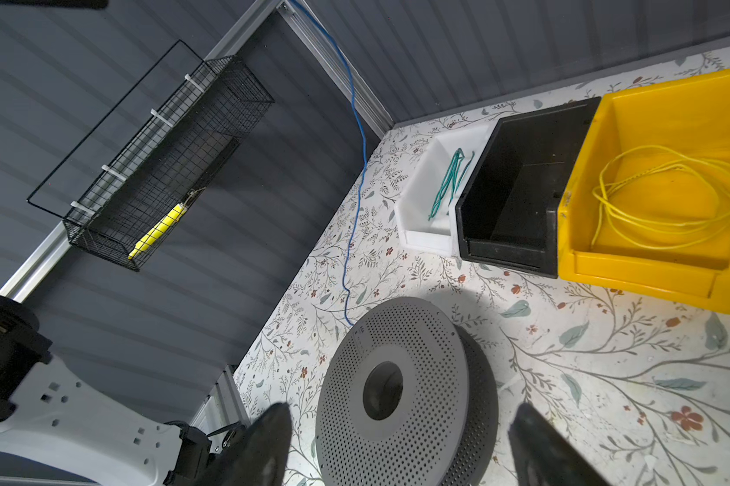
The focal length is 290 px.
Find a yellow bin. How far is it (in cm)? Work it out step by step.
Location: (718, 114)
Edge pixels: (649, 295), (695, 76)
Span in the image = √((695 - 649)² + (295 - 76)²) = 224 px
Real span ≈ 18.2 cm
Depth = focal length · real span / span in the image = 290 · 18.2 / 224 = 23.6 cm
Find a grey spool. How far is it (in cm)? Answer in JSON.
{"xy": [406, 421], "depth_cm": 27.2}
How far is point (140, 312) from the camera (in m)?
0.595
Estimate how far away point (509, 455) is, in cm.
26.5
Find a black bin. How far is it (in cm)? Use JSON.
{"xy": [507, 204], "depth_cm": 41.0}
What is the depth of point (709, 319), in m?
0.228
